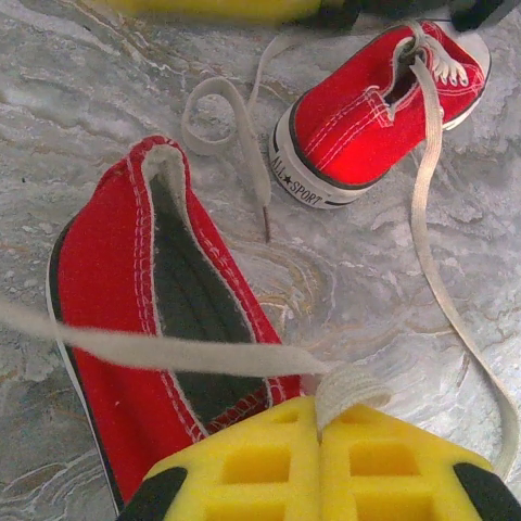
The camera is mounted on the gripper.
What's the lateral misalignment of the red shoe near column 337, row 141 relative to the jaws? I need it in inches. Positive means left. -0.4
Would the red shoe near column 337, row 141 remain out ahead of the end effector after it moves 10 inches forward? no
